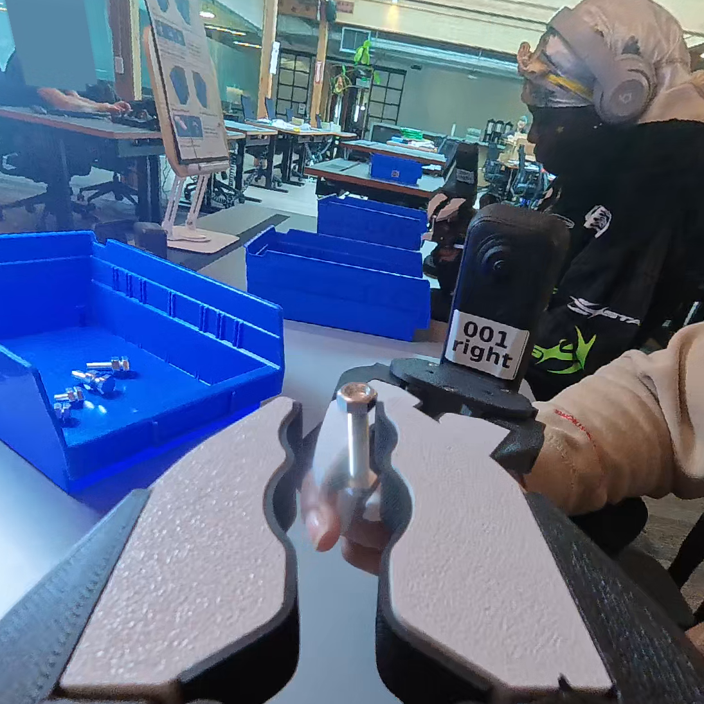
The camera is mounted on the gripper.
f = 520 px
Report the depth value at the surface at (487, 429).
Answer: 21.2 centimetres from the camera.
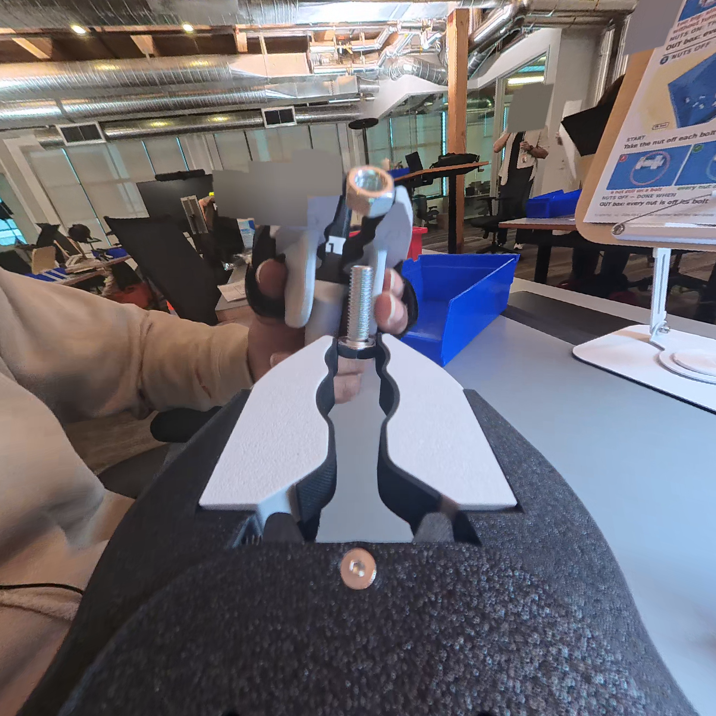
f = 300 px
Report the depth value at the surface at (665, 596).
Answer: 17.5 centimetres from the camera.
